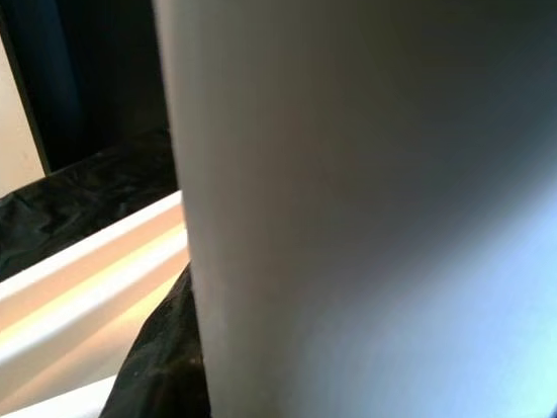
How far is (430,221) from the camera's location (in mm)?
49

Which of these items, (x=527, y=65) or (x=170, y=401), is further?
(x=170, y=401)

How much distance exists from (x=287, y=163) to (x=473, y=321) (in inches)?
1.30

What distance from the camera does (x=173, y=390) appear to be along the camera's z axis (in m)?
0.06

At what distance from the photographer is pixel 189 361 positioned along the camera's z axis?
2.58 inches

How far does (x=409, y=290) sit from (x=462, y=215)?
0.039ft

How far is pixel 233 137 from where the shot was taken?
1.99 inches

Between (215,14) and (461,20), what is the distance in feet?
0.09

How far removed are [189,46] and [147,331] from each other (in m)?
0.05

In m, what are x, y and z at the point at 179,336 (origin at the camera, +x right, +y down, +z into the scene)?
(-0.016, 0.021, 0.068)

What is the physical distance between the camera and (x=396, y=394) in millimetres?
59

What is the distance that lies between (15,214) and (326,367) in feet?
1.49

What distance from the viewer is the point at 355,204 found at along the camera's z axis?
0.05m

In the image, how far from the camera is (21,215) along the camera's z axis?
1.370 feet

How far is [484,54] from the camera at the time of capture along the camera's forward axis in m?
0.04

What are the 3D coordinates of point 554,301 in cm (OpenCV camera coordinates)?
(3.8, 1.3, 5.5)

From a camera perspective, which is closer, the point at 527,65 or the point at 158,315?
the point at 527,65

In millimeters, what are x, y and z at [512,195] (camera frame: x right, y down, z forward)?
(28, -2, 47)

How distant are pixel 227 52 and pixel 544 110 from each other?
3.7 cm

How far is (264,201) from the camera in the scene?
5.1cm
